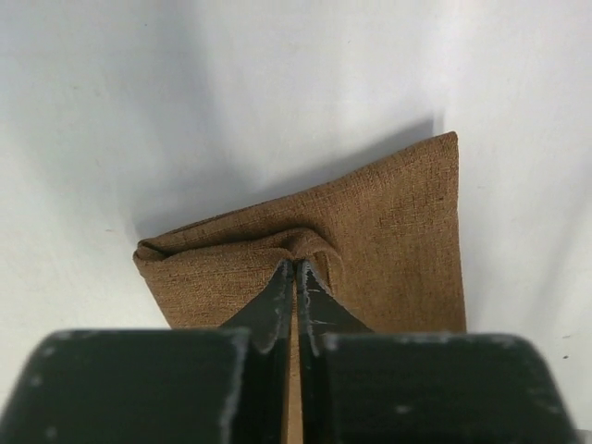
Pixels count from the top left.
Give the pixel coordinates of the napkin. (398, 231)
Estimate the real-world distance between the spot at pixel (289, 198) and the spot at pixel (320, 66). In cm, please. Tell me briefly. That's roughly 5.5 centimetres.
